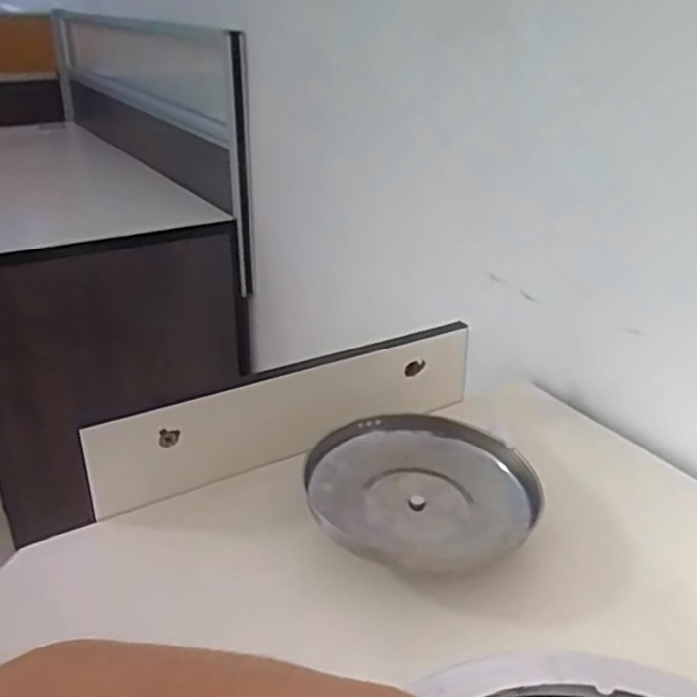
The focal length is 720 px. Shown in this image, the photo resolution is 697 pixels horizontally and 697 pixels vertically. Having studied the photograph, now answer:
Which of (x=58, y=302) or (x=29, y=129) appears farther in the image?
(x=29, y=129)

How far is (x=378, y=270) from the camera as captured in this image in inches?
76.07

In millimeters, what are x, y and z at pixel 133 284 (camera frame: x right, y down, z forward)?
(-407, -121, 1366)

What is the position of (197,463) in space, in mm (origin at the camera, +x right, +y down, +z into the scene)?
(-133, 102, 637)

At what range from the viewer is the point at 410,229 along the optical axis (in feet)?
5.81

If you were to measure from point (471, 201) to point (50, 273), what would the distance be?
931 mm

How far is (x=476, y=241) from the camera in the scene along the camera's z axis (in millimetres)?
1775

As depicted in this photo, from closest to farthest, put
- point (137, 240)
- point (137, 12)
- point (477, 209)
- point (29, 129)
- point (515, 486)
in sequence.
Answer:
point (515, 486) < point (137, 240) < point (137, 12) < point (477, 209) < point (29, 129)

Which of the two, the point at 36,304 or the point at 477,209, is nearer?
the point at 36,304

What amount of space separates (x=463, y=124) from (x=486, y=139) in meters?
0.06

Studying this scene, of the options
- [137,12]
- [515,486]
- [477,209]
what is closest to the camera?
[515,486]

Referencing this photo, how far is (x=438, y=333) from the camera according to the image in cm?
72.9

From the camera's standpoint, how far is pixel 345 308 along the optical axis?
2.03m

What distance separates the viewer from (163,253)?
1.34 m

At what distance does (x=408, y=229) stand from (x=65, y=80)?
1.18 metres

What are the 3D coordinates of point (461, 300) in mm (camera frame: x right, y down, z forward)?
(298, -126, 1898)

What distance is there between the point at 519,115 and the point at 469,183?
270 millimetres

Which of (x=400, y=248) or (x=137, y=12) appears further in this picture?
(x=400, y=248)

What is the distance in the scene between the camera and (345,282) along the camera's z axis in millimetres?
1983

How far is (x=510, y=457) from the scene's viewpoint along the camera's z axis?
24.00 inches

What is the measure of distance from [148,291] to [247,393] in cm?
80.2

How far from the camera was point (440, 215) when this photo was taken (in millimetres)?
1718

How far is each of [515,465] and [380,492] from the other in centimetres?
11.5
